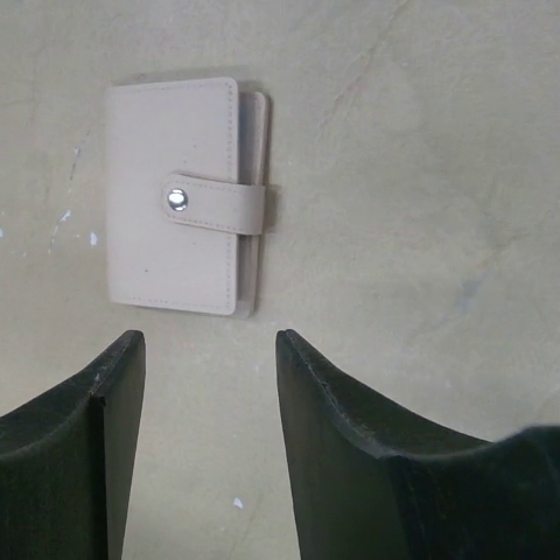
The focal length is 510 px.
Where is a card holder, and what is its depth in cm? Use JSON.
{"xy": [186, 127], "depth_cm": 22.6}
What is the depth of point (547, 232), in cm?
18.9
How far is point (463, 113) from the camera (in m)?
0.193
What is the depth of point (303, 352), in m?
0.119
